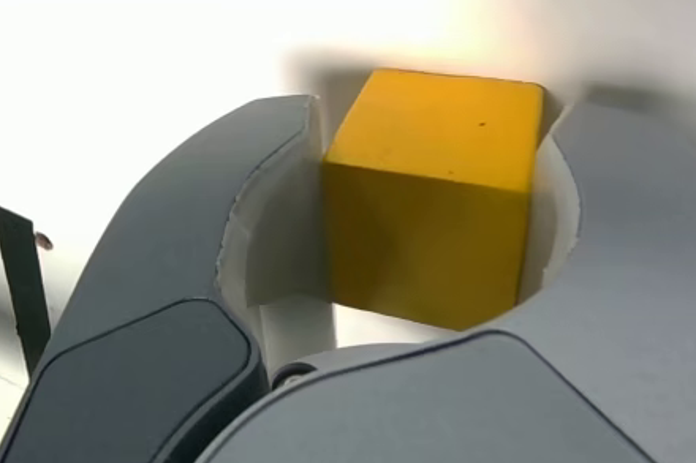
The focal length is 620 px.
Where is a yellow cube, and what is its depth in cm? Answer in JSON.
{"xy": [432, 237], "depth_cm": 11.3}
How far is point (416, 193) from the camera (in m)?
0.110
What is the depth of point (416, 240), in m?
0.114
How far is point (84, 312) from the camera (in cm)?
7.6
